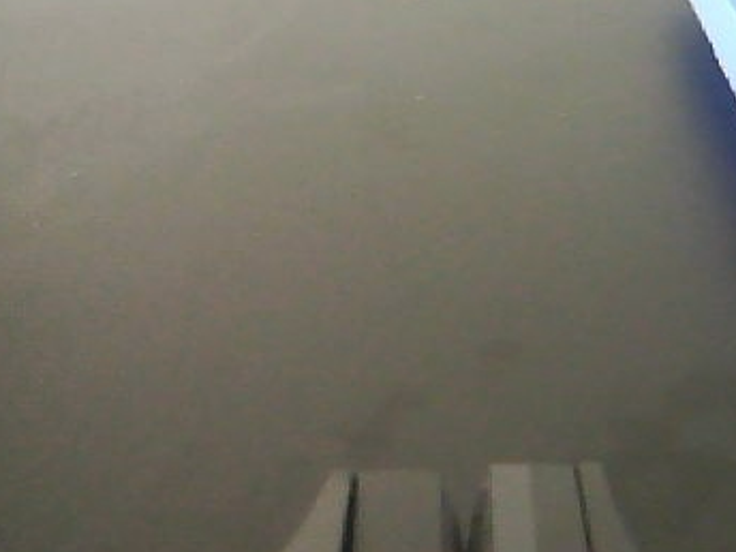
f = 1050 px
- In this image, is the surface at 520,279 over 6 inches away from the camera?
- yes
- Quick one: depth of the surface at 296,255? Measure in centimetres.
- The surface at 296,255 sits about 38.9 centimetres away.
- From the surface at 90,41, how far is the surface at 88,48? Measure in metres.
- Roughly 0.008 metres in a straight line.
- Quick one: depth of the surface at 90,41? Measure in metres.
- Roughly 0.608 metres from the viewpoint.
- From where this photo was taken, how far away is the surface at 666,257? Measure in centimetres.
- Somewhere near 33.3 centimetres.
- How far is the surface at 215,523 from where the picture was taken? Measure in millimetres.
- The camera is 296 millimetres from the surface at 215,523.
